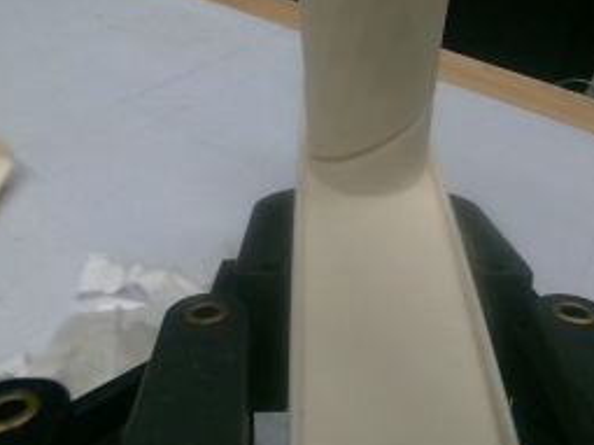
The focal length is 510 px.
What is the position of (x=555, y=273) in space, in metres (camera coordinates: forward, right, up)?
(0.198, 0.104, -0.021)

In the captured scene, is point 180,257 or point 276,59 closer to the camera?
point 180,257

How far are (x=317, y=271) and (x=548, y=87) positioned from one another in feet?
1.175

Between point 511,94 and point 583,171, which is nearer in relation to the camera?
point 583,171

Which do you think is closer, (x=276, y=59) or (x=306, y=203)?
(x=306, y=203)

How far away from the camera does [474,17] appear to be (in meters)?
1.628

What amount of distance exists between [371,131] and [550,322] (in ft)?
0.143

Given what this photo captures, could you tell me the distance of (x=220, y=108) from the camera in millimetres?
281

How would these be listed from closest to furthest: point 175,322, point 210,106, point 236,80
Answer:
point 175,322
point 210,106
point 236,80

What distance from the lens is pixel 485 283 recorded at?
8.0cm

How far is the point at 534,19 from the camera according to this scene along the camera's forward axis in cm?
147.3

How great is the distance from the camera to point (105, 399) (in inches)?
2.70

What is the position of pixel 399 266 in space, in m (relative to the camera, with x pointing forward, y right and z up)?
(0.082, 0.017, -0.007)

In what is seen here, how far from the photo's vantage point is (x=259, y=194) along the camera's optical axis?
0.226 metres

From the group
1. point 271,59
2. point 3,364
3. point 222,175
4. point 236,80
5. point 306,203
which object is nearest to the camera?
point 306,203

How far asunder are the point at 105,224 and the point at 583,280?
0.192 metres

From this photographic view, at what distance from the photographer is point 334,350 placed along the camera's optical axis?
0.235 ft

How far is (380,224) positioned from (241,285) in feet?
0.089

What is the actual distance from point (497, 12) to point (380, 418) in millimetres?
1761

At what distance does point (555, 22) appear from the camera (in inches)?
56.08

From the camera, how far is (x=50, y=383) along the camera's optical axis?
6.5 centimetres

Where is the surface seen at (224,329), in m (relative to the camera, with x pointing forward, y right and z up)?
(0.069, -0.010, -0.015)

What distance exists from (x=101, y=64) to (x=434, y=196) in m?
0.276
